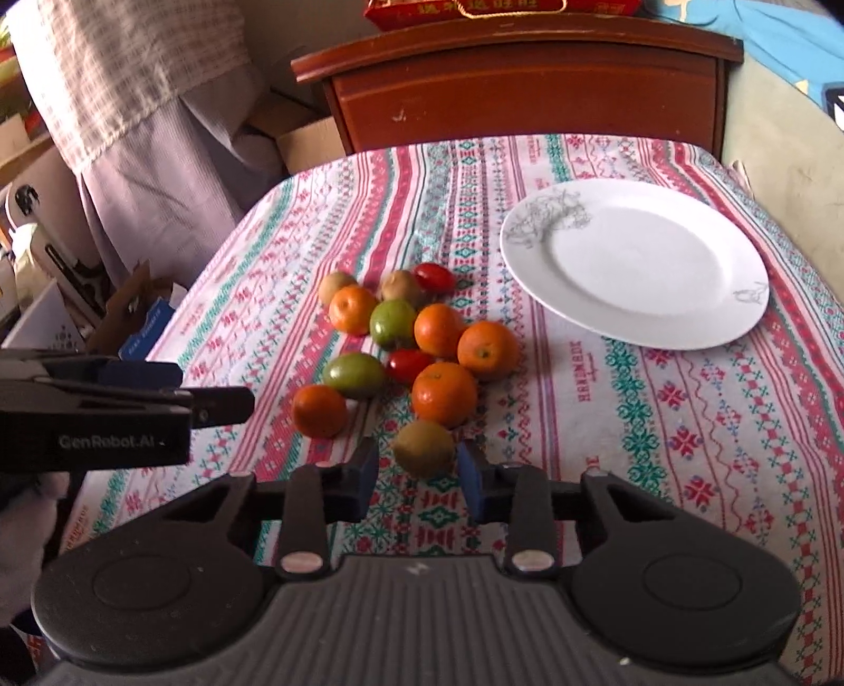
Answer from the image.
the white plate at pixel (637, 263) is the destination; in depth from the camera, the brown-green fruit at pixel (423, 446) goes farther
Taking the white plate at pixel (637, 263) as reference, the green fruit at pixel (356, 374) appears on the left side in the photo.
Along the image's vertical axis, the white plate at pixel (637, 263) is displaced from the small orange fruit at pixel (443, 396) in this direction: up.
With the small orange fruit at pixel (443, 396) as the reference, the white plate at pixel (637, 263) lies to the right in the picture.
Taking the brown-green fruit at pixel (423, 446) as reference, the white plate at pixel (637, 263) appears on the right side in the photo.
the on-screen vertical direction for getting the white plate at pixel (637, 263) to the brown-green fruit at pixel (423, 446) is down
